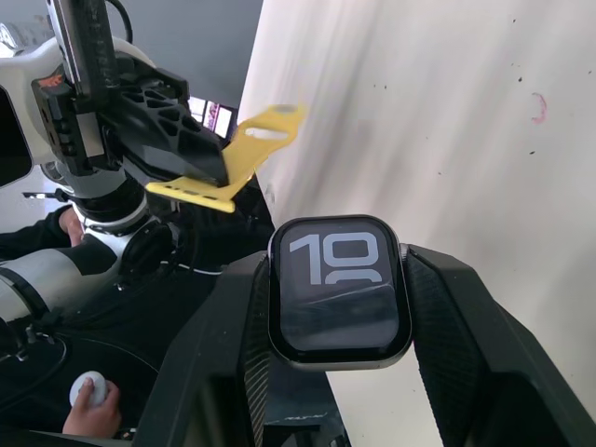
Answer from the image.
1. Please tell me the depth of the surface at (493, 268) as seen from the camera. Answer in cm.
12.9
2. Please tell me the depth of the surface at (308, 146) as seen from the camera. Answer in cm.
32.4
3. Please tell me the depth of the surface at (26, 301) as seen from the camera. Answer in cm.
29.2
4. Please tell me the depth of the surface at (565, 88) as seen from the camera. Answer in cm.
11.4
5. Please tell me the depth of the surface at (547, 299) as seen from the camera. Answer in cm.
11.0
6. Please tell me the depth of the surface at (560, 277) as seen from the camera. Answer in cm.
10.7
